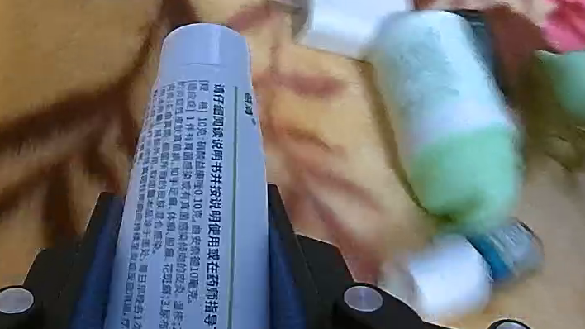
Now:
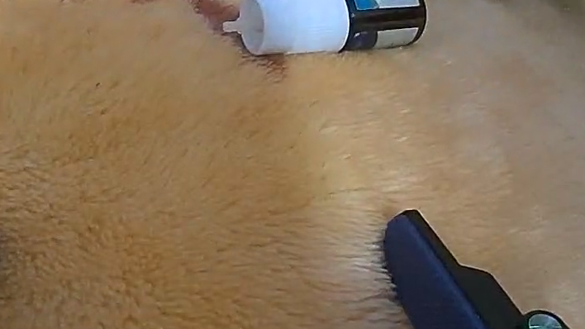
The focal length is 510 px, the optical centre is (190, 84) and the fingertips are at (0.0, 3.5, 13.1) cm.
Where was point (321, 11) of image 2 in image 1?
[466, 279]
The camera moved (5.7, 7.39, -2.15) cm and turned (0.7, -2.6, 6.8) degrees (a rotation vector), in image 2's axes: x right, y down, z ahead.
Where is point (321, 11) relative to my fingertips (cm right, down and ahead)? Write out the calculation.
Match in image 1: (466, 279)
Lens distortion: too large to triangulate
Depth by eye ≈ 15.0 cm
Right of the camera ≈ 4.0 cm
Down from the camera ≈ -2.2 cm
From the fingertips = (right, down, depth) − fingertips = (4.0, -2.2, 15.0) − (0.0, 3.5, 13.1) = (4.0, -5.7, 1.9) cm
Between the fingers? no
